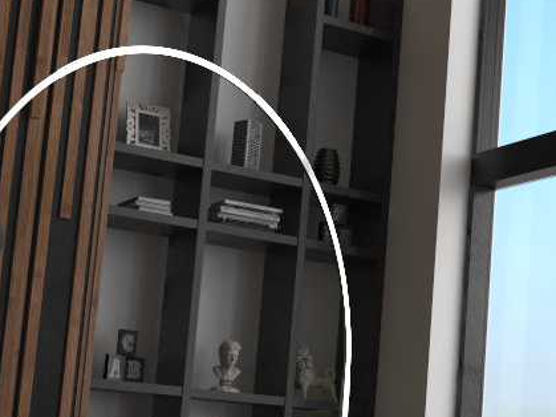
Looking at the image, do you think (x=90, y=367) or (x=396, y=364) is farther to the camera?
(x=396, y=364)

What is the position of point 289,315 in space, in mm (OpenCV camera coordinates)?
(56, 498, 5364)

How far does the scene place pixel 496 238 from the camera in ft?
17.4

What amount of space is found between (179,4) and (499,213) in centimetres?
179

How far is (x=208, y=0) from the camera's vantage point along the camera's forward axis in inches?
216

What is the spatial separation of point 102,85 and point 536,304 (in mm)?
2065

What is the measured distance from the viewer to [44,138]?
477 centimetres

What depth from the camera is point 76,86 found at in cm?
485

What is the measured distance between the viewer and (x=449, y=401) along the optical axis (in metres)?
5.18

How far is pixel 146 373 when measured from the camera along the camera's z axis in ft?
17.5

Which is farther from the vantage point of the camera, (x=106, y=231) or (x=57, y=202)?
(x=106, y=231)

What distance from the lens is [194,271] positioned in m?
5.15

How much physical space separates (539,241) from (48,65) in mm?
2206

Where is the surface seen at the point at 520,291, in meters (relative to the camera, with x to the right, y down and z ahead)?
(1.07, 0.37, 5.09)

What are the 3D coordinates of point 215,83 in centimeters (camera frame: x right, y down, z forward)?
(-28, -56, 533)

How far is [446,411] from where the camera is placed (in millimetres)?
5162

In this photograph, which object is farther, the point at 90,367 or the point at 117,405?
the point at 117,405

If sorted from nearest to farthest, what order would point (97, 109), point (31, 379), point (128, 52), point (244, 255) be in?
point (128, 52) < point (31, 379) < point (97, 109) < point (244, 255)

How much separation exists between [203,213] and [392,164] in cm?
105

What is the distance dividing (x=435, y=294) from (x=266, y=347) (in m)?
0.88

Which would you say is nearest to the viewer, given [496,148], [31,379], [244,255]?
[31,379]

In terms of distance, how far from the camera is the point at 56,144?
4758 millimetres

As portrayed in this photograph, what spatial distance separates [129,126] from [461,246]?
5.28 feet
